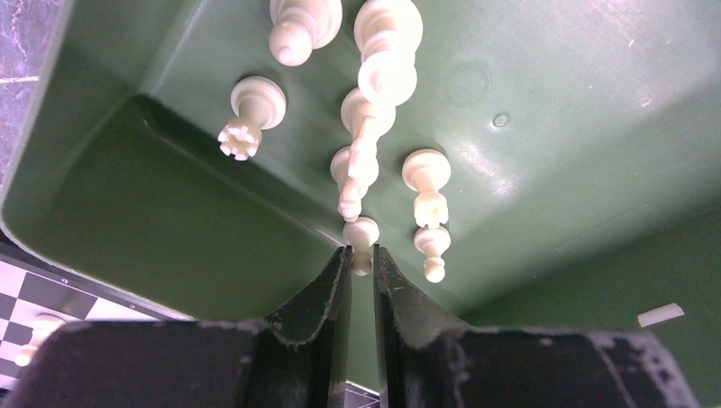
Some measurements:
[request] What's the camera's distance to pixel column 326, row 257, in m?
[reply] 0.157 metres
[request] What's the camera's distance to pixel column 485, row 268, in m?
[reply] 0.179 metres
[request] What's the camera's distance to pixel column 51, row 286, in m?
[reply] 0.180 metres
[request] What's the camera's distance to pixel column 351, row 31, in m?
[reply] 0.107 metres
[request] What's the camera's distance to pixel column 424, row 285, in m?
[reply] 0.188 metres
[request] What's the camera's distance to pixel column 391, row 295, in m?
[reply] 0.091 metres
